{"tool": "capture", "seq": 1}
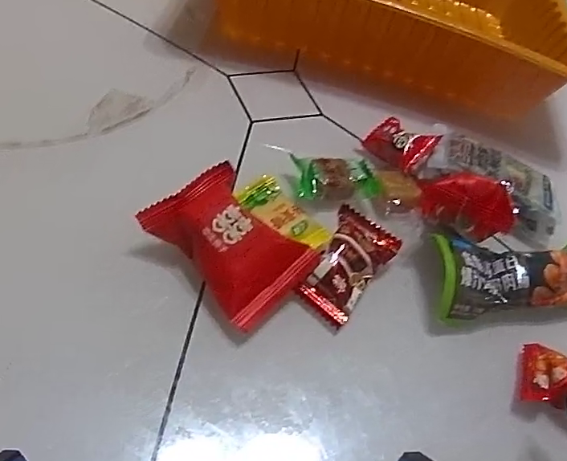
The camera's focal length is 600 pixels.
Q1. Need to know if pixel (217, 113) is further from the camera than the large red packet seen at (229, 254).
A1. Yes.

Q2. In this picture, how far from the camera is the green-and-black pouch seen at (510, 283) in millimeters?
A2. From the viewpoint of this photo, the green-and-black pouch seen at (510, 283) is 274 millimeters away.

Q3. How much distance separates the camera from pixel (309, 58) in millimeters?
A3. Pixel (309, 58) is at a depth of 394 millimeters.

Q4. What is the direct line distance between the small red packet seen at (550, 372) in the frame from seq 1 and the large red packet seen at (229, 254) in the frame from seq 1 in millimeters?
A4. The distance from the small red packet seen at (550, 372) in the frame from seq 1 to the large red packet seen at (229, 254) in the frame from seq 1 is 157 millimeters.

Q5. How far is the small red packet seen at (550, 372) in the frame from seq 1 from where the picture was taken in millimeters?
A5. The distance between the lens and the small red packet seen at (550, 372) in the frame from seq 1 is 254 millimeters.

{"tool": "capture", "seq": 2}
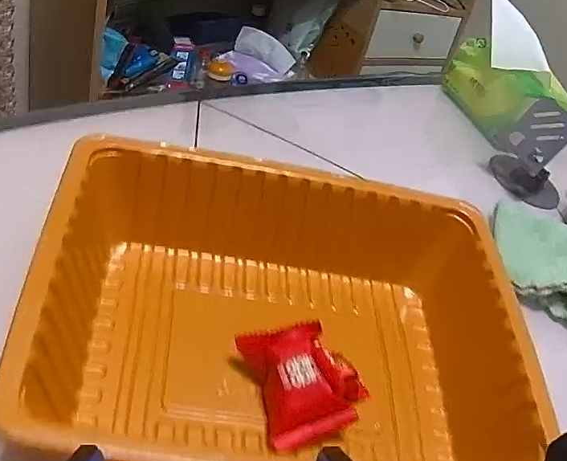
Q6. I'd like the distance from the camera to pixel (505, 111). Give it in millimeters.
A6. The range from the camera to pixel (505, 111) is 634 millimeters.

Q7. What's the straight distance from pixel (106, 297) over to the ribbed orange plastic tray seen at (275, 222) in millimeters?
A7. Measured point to point, pixel (106, 297) and the ribbed orange plastic tray seen at (275, 222) are 118 millimeters apart.

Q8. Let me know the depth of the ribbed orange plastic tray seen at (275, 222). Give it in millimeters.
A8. In camera coordinates, the ribbed orange plastic tray seen at (275, 222) has a depth of 392 millimeters.

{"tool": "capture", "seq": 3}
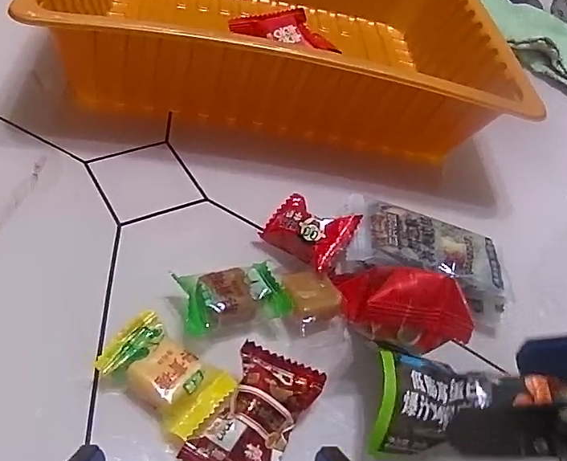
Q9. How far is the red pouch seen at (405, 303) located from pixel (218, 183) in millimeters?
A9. In the real scene, the red pouch seen at (405, 303) and pixel (218, 183) are separated by 122 millimeters, point to point.

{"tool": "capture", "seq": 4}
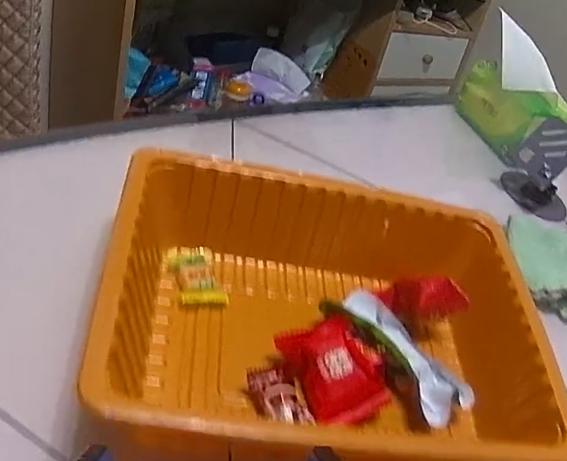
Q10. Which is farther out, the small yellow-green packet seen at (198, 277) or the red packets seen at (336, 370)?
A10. In terms of distance to the camera, between the small yellow-green packet seen at (198, 277) and the red packets seen at (336, 370) the larger belongs to the small yellow-green packet.

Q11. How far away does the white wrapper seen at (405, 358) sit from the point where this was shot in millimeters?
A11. The estimated depth of the white wrapper seen at (405, 358) from the camera is 361 millimeters.

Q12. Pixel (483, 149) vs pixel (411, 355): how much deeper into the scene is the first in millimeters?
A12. The depth of pixel (483, 149) exceeds that of pixel (411, 355) by 345 millimeters.

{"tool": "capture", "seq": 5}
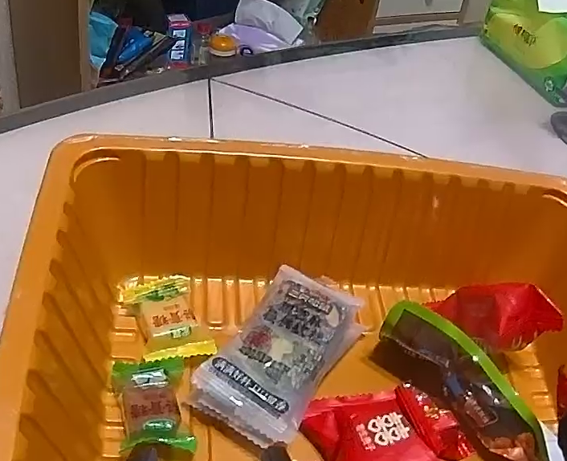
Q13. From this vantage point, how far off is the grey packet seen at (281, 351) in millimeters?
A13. The grey packet seen at (281, 351) has a depth from the camera of 243 millimeters.

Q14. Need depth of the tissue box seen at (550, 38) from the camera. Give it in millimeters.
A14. The distance between the camera and the tissue box seen at (550, 38) comes out to 531 millimeters.

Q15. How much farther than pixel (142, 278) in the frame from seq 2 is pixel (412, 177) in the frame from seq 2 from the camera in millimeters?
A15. The difference in camera distance, pixel (412, 177) in the frame from seq 2 minus pixel (142, 278) in the frame from seq 2, is 183 millimeters.

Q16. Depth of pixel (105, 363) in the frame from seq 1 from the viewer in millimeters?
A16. The camera sees pixel (105, 363) in the frame from seq 1 at a depth of 231 millimeters.

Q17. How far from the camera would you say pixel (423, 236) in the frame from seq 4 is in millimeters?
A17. The camera is separated from pixel (423, 236) in the frame from seq 4 by 442 millimeters.

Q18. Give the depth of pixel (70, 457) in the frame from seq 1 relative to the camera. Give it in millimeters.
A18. The z-distance from the camera to pixel (70, 457) in the frame from seq 1 is 203 millimeters.

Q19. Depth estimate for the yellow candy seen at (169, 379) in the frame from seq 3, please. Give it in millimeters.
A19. The yellow candy seen at (169, 379) in the frame from seq 3 appears at a camera distance of 204 millimeters.

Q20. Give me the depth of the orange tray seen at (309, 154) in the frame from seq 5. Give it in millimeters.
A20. The camera depth at the orange tray seen at (309, 154) in the frame from seq 5 is 276 millimeters.

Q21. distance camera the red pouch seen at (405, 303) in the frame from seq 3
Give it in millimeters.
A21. From the lens, the red pouch seen at (405, 303) in the frame from seq 3 is about 214 millimeters away.

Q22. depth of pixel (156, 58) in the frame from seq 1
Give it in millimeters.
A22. The range from the camera to pixel (156, 58) in the frame from seq 1 is 366 millimeters.

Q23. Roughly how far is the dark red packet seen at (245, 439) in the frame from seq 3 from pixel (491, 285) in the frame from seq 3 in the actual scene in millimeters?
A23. The vector from the dark red packet seen at (245, 439) in the frame from seq 3 to pixel (491, 285) in the frame from seq 3 has a length of 136 millimeters.

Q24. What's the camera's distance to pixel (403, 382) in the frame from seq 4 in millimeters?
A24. From where the picture was taken, pixel (403, 382) in the frame from seq 4 is about 364 millimeters away.

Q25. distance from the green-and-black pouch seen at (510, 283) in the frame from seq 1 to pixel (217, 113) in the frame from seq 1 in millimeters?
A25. As the crow flies, the green-and-black pouch seen at (510, 283) in the frame from seq 1 to pixel (217, 113) in the frame from seq 1 is 185 millimeters.

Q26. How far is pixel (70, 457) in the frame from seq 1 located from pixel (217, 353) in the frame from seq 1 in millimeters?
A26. Straight-line distance, pixel (70, 457) in the frame from seq 1 to pixel (217, 353) in the frame from seq 1: 75 millimeters.

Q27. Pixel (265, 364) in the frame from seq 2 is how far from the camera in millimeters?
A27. Relative to the camera, pixel (265, 364) in the frame from seq 2 sits at a depth of 317 millimeters.

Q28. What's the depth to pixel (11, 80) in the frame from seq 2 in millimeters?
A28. In camera coordinates, pixel (11, 80) in the frame from seq 2 has a depth of 985 millimeters.

